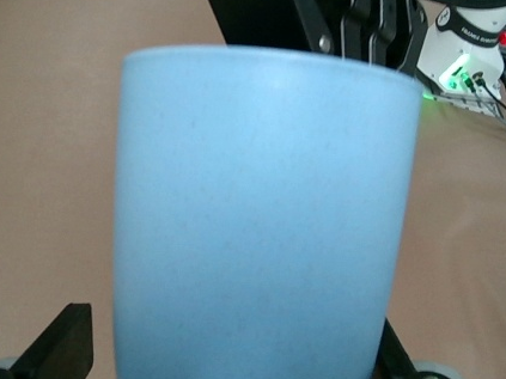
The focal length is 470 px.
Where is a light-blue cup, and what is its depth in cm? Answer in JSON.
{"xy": [266, 159], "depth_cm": 9.5}
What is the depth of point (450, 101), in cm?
97.7
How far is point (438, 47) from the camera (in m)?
1.02
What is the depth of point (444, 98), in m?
0.97
